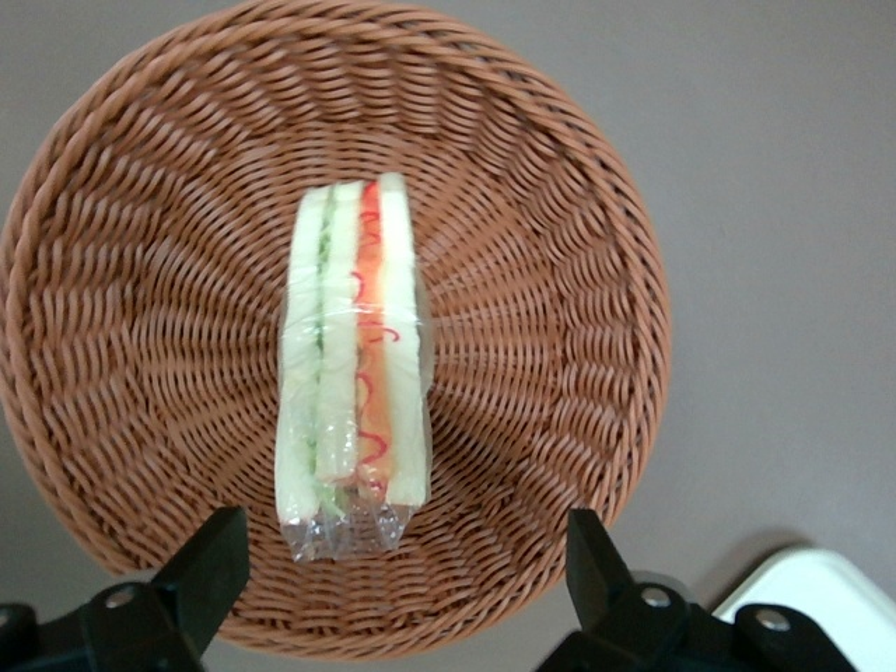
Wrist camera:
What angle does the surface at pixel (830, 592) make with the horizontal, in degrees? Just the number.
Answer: 1
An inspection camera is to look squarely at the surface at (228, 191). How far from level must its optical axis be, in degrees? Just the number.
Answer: 83
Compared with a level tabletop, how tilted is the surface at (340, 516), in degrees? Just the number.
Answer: 14
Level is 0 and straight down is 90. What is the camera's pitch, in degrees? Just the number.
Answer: 82
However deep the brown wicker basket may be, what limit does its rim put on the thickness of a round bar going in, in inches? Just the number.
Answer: 11
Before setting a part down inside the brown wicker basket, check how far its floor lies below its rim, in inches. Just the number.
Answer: 2
